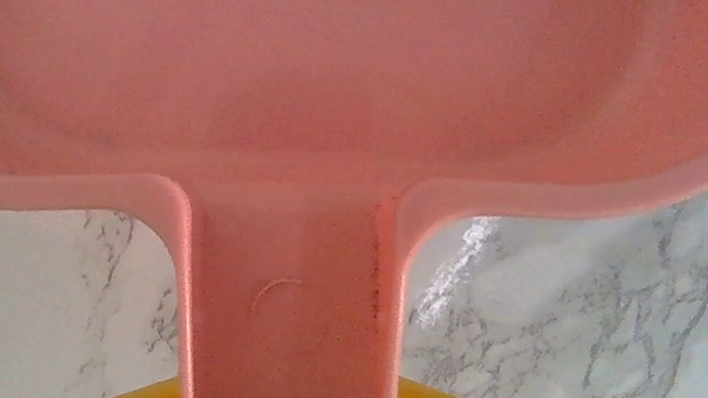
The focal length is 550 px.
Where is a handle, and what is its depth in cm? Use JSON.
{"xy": [291, 295], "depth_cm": 6.0}
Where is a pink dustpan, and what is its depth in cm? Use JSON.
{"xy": [294, 84], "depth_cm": 9.3}
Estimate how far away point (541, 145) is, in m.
0.092
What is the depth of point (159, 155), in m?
0.094
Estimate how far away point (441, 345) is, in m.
0.142
